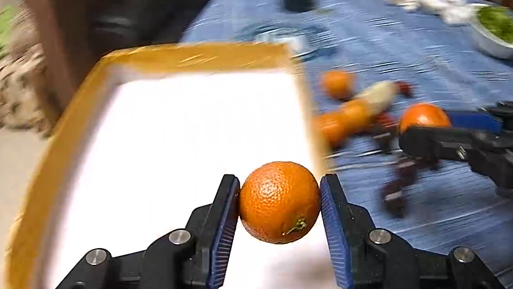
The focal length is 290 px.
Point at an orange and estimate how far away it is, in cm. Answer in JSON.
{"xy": [279, 202], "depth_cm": 10.2}
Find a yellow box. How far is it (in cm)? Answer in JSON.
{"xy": [60, 129], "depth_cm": 20.7}
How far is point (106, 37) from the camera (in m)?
1.10
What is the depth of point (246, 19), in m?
0.47
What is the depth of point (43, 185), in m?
0.17
